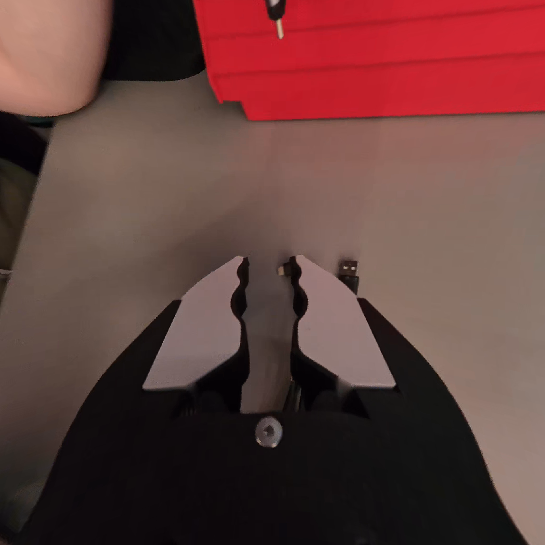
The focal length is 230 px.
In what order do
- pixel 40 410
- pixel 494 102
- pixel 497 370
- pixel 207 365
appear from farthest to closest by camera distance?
pixel 40 410, pixel 494 102, pixel 497 370, pixel 207 365

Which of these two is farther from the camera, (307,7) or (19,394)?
(19,394)

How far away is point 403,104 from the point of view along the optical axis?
189 millimetres

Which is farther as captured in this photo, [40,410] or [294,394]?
[40,410]

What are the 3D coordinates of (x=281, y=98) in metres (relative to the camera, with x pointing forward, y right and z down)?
(0.195, 0.007, -0.148)

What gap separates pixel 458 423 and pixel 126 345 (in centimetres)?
23.2

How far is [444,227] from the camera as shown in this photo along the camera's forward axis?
0.183 m

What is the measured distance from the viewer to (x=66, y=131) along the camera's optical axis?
0.261 metres

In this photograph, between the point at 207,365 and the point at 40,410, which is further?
the point at 40,410

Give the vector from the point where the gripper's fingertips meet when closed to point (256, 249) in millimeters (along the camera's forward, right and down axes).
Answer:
(58, -13, -14)

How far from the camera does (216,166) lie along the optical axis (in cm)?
22.4

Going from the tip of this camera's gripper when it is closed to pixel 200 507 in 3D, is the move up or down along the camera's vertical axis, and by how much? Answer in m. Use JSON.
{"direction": "down", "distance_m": 0.048}

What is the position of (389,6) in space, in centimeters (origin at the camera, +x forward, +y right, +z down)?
(12.6, 6.4, -14.6)

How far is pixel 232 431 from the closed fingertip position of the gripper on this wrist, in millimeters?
104

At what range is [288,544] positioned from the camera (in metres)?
0.037

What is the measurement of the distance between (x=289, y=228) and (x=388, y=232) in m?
0.082

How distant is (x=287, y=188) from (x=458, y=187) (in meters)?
0.140

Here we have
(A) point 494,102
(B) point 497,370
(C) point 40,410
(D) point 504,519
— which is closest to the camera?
(D) point 504,519

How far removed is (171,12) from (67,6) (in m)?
0.109

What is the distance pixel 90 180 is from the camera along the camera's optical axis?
0.798 ft

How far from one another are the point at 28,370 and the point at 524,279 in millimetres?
424

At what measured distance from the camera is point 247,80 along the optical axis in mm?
180

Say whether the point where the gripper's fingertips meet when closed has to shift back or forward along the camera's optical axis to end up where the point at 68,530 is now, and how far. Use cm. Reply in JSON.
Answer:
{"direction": "back", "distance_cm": 10.7}

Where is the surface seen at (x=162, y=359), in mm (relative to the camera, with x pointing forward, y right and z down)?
(70, -34, 27)

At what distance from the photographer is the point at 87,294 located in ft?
0.719

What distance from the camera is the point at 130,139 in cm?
24.5

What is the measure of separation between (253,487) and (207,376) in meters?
0.029
